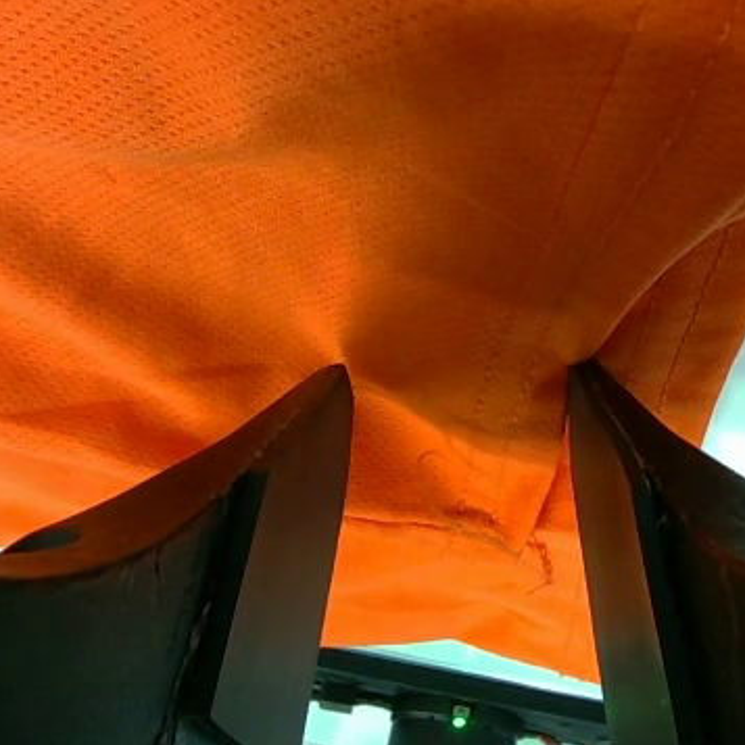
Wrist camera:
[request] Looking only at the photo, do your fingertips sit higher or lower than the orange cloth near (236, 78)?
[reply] Lower.
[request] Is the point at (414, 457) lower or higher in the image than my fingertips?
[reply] Lower.
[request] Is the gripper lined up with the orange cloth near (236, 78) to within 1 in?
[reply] No.
